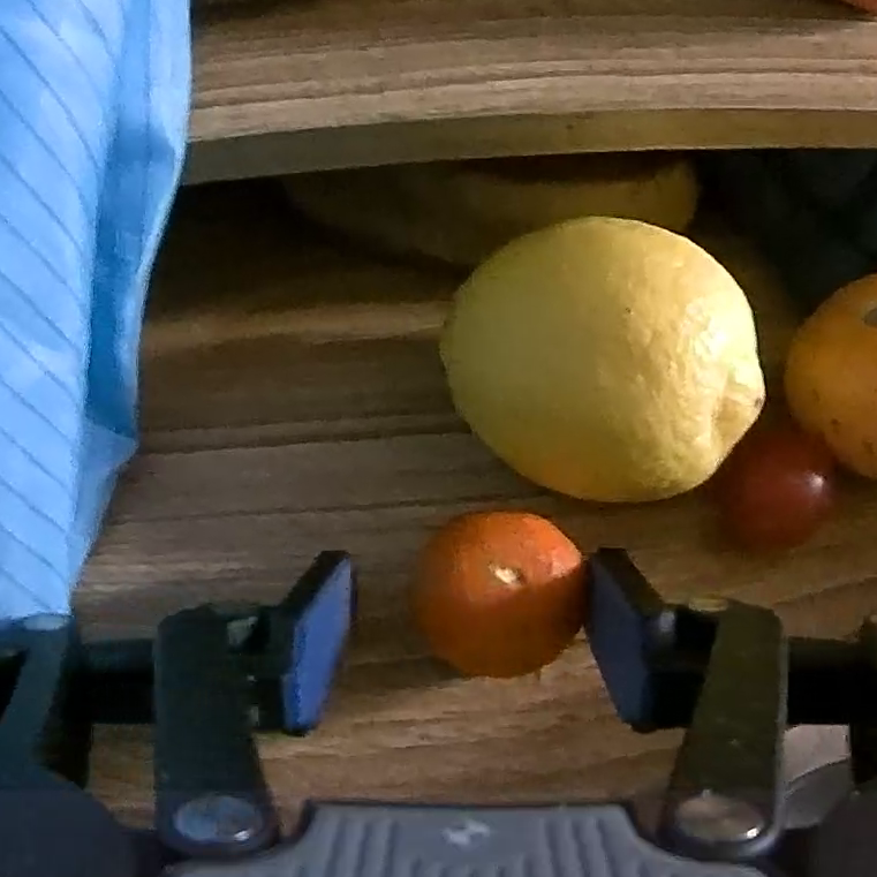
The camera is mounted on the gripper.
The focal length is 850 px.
Question: To shift a zoomed-in viewing window from the lemon over to the glossy round red tomato at (771, 488), would the window move right or left?
Answer: Right.

Question: To keep a tool well away from the lemon, on which side of the glossy round red tomato at (771, 488) should it wait, right or left in the image?
Answer: Right.

